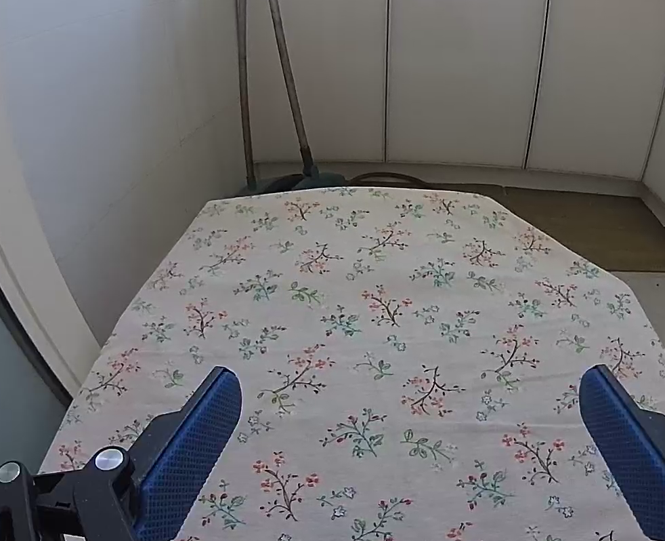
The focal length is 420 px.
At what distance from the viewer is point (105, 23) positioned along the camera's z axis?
1.682 ft

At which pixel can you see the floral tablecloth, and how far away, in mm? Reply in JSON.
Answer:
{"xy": [386, 329], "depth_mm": 418}

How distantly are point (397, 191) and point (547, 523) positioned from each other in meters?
0.49

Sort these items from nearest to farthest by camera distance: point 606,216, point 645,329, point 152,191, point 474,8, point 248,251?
point 645,329, point 248,251, point 152,191, point 474,8, point 606,216

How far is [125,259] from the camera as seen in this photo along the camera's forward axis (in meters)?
0.67

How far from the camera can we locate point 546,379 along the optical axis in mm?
344

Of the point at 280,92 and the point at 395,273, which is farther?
the point at 280,92

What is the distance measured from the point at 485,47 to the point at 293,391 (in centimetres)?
95.3

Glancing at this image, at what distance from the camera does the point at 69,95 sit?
0.48m

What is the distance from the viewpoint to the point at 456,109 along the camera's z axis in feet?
3.35

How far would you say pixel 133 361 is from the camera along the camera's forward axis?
0.40 meters

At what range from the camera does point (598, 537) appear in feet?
0.71

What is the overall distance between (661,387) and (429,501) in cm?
25.7

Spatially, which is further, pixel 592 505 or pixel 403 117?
pixel 403 117

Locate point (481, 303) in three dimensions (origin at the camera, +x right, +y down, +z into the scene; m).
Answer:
(0.161, 0.037, 0.434)

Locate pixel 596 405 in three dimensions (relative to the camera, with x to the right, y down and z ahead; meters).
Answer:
(0.065, 0.035, 0.086)

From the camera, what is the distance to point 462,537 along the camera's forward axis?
24.5cm

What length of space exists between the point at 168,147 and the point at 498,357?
711 millimetres
